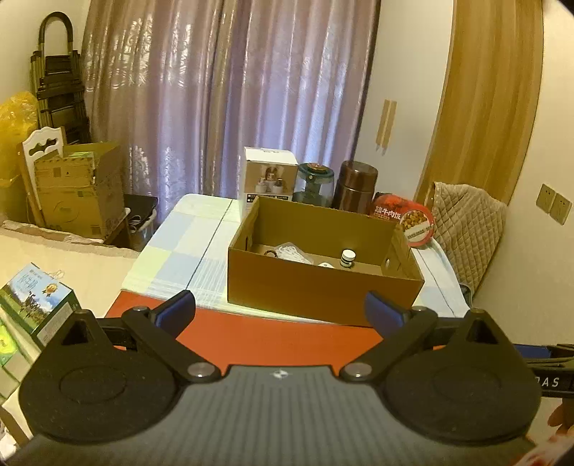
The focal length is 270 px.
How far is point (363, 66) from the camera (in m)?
1.259
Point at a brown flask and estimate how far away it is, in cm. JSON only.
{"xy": [357, 187], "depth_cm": 69.4}
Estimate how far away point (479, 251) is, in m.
0.823
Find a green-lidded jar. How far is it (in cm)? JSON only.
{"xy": [315, 182], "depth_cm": 68.7}
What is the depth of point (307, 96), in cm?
136.9
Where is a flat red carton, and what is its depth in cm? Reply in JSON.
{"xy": [280, 340], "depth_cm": 42.0}
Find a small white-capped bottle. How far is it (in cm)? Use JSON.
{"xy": [348, 257], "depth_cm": 59.9}
